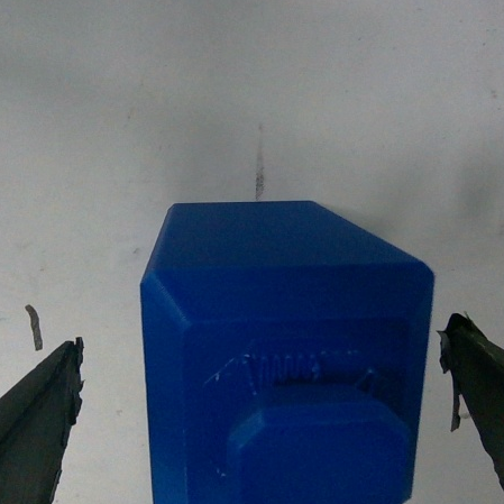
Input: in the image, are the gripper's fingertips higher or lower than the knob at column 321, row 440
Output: higher
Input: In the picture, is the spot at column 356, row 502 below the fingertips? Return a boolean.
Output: true
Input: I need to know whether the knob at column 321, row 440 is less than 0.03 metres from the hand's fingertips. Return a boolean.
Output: false
